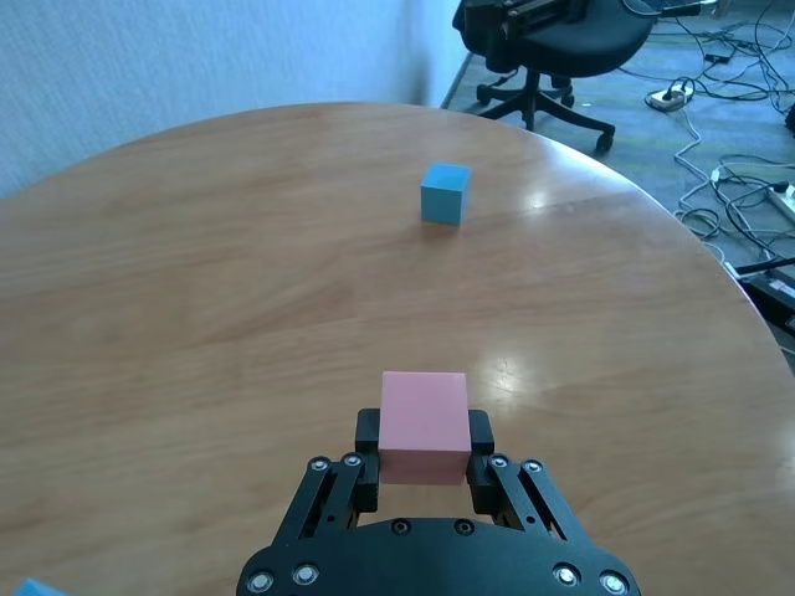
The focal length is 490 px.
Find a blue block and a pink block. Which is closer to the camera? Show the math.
Blue block: at (445, 185), depth ≈ 34.0 cm
Pink block: at (424, 431), depth ≈ 15.7 cm
Depths: 15.7 < 34.0
Closer: pink block
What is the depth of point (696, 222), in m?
1.544
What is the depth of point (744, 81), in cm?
217.9
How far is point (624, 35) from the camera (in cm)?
143.9
